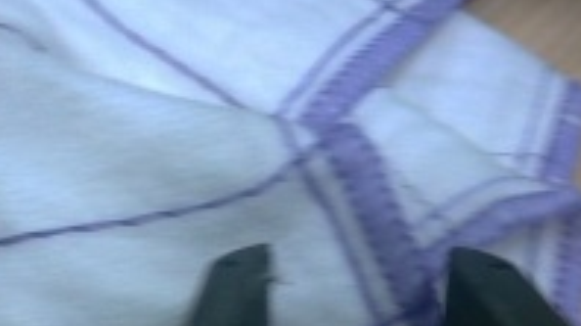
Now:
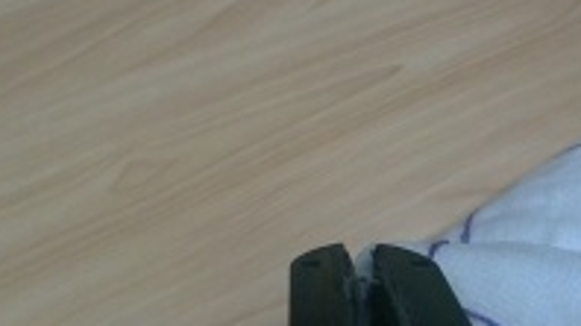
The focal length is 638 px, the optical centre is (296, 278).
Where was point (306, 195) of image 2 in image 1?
out of view
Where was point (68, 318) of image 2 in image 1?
out of view
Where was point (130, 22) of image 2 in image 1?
out of view
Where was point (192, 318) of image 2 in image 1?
out of view
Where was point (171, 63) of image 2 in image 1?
out of view
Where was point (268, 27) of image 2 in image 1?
out of view
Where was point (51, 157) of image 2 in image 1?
out of view
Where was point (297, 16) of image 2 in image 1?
out of view
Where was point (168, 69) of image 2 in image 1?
out of view
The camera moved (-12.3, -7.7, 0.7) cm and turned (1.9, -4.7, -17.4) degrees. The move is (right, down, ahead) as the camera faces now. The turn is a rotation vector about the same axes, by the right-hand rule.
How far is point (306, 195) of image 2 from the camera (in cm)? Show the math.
Match in image 1: out of view, so can't triangulate
Estimated depth ≈ 19.9 cm
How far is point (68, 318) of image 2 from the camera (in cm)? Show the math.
Match in image 1: out of view, so can't triangulate
Estimated depth ≈ 17.5 cm
